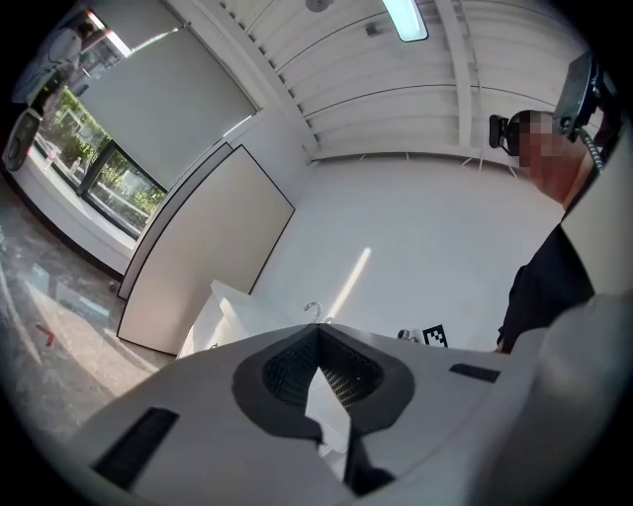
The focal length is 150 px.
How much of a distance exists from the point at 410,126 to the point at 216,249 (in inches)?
88.55

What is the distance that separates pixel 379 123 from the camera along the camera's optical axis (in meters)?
1.32

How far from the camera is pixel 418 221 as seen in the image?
0.97 metres

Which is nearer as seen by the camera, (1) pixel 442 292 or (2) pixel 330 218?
(1) pixel 442 292

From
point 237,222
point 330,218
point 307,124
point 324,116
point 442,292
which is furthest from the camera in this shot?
point 307,124

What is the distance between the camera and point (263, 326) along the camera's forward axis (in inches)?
29.70

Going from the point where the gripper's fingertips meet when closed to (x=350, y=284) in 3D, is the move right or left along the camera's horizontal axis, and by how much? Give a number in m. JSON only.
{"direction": "right", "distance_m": 0.226}

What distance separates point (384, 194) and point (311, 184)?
42.33 inches

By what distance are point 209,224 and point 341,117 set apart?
1938 millimetres

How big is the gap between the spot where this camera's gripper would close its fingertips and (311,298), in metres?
1.01

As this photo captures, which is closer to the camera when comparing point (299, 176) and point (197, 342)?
point (197, 342)

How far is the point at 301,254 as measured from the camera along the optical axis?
1.35m

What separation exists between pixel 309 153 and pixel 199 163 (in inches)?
61.39

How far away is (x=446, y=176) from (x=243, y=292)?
2.20 m

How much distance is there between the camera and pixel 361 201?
1.36 meters

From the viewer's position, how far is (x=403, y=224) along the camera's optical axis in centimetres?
102.7

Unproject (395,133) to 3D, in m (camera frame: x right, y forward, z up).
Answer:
(0.896, 1.327, 1.340)

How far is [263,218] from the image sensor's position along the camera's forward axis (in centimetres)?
145.5

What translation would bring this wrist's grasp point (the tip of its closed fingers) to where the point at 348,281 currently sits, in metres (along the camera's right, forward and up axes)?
(0.216, 0.898, -0.150)

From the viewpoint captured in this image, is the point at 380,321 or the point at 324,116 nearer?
the point at 380,321

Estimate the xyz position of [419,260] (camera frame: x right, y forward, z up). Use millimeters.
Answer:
(658, 843, -56)

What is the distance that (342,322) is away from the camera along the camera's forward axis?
0.88 meters

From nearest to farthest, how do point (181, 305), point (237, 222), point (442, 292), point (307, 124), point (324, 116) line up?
1. point (442, 292)
2. point (181, 305)
3. point (237, 222)
4. point (324, 116)
5. point (307, 124)

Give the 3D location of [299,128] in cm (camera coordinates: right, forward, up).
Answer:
(-24.6, 182.2, 179.2)

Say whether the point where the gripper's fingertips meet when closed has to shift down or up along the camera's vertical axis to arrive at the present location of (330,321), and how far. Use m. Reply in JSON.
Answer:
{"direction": "down", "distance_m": 0.400}

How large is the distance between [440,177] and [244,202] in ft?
5.96

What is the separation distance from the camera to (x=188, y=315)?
0.93 metres
